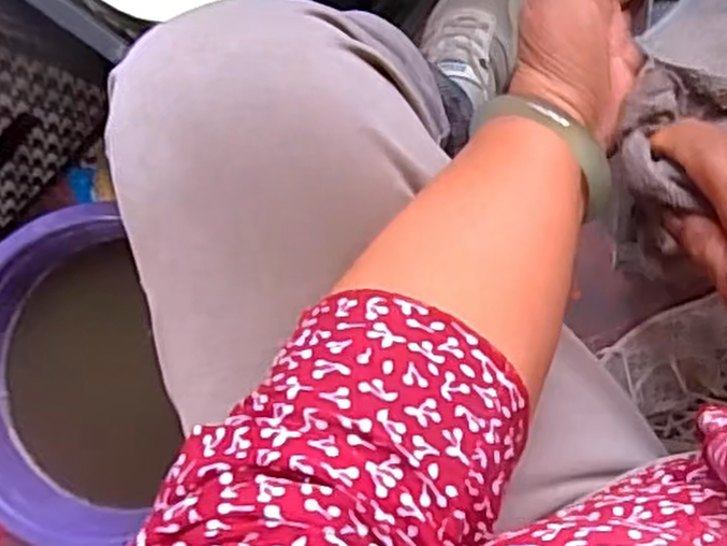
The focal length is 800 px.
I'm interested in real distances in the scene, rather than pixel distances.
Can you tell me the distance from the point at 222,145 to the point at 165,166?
0.024 meters

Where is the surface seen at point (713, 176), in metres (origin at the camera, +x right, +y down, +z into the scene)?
(0.152, -0.042, 0.326)

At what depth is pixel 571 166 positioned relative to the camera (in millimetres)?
341

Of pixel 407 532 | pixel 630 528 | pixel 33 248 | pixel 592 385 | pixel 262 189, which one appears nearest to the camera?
pixel 630 528

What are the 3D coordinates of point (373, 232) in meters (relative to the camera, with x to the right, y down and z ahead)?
(0.005, -0.017, 0.328)

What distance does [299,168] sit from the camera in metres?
0.314

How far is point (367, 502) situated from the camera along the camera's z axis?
24.2 centimetres

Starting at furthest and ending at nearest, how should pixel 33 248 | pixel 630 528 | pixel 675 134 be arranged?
pixel 33 248
pixel 675 134
pixel 630 528

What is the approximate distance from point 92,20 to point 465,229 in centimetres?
36.7

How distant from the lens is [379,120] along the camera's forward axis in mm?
345

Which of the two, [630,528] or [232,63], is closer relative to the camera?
[630,528]

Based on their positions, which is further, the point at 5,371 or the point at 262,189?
the point at 5,371

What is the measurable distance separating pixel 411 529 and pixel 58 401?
655 mm

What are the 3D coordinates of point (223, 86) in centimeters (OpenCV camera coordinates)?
(-5.0, -7.0, 30.8)

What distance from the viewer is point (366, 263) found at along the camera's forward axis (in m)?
0.314

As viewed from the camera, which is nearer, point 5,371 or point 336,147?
point 336,147

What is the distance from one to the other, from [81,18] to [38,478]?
0.440m

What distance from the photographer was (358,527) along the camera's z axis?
24.2cm

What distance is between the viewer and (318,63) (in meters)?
0.327

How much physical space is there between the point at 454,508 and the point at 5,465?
63.5cm

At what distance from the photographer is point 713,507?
0.268 m

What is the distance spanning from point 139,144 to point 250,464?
0.445ft

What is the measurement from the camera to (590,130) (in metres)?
0.359
